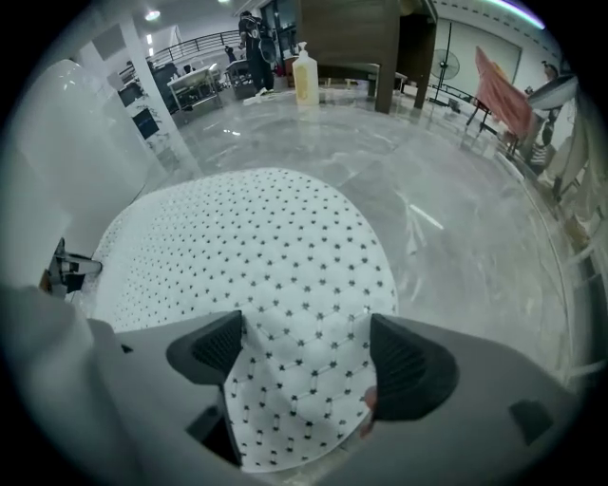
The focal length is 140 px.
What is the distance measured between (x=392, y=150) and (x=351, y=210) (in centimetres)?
20.4

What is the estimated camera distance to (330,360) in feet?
0.268

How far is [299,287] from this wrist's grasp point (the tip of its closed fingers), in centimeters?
2.0

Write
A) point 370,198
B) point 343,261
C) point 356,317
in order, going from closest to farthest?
1. point 356,317
2. point 343,261
3. point 370,198

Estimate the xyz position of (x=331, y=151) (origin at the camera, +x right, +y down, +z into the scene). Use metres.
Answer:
(0.045, -0.166, 0.226)

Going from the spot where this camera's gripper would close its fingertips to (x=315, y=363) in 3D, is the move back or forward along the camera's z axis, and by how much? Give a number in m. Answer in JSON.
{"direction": "back", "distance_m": 0.025}

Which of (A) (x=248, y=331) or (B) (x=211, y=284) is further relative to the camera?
(B) (x=211, y=284)

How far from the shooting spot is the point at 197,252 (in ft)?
0.455

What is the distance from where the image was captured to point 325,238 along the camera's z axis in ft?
0.430

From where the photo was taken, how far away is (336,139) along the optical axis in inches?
10.12

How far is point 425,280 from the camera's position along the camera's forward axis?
103 millimetres

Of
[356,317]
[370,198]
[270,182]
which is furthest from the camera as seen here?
[270,182]

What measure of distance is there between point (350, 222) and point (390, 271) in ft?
0.197

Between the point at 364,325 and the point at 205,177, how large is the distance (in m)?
0.330

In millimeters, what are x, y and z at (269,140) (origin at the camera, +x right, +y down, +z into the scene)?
(-87, -248, 288)

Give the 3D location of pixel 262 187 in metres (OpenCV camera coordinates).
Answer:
(-0.059, -0.078, 0.182)

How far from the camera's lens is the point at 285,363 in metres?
0.083

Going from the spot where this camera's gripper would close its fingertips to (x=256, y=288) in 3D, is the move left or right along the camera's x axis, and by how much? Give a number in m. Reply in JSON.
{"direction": "left", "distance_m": 0.035}

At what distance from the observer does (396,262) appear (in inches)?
4.52

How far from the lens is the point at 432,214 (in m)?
0.138

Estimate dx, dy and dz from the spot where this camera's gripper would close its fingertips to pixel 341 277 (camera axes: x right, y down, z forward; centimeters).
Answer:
(3.5, -2.6, 0.5)

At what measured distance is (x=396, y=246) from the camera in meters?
0.123

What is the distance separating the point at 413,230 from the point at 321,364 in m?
0.150

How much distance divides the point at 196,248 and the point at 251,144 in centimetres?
28.3

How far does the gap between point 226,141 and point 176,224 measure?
32.9 centimetres

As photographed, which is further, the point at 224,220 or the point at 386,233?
the point at 224,220

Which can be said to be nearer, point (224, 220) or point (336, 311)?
point (336, 311)
